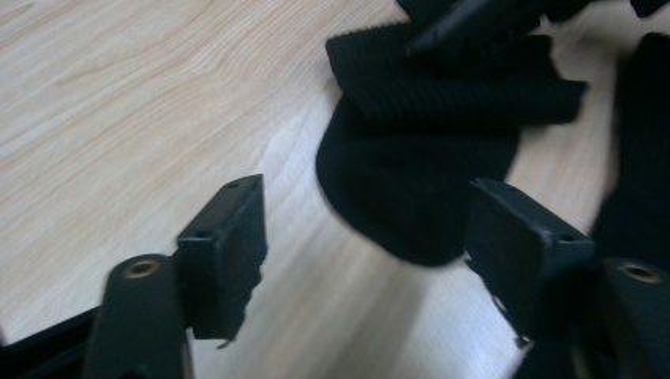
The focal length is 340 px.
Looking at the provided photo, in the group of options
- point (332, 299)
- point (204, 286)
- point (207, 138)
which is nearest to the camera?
point (204, 286)

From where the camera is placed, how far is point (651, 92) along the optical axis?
15.7 cm

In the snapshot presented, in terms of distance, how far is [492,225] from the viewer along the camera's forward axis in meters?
0.085

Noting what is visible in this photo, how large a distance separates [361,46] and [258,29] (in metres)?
0.059

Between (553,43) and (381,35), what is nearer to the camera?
(381,35)

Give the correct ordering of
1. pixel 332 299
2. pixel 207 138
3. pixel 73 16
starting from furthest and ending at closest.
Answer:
pixel 73 16, pixel 207 138, pixel 332 299

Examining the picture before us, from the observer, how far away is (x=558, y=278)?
2.68 inches

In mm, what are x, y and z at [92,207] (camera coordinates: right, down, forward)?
(-91, 7, 128)

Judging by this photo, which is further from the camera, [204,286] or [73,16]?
[73,16]

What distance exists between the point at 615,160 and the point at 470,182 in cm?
7.7

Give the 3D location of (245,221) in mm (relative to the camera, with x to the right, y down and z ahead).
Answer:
(-21, 8, 82)

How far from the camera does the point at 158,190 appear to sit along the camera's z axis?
132mm

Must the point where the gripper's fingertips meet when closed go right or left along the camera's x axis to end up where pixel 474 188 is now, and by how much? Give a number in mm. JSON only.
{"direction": "right", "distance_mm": 28}

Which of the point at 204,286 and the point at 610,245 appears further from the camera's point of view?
the point at 610,245

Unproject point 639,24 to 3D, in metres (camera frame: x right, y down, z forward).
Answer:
(0.173, -0.094, 0.194)

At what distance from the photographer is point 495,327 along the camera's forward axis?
115mm

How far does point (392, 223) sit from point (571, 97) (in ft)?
0.306

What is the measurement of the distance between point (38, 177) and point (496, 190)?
0.163m

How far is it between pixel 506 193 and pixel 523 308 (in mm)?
28

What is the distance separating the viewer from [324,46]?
0.157m

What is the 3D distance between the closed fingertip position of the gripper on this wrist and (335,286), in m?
0.028

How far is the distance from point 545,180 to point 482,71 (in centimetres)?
5.3

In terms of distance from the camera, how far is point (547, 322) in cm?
7.2

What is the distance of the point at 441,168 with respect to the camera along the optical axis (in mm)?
135

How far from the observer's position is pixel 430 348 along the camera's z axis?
11.1cm

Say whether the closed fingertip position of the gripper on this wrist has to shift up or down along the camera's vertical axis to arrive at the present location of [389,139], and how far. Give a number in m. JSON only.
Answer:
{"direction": "up", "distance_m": 0.028}

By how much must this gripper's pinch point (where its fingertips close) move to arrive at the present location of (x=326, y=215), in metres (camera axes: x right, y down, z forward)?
(-0.013, 0.002, 0.017)
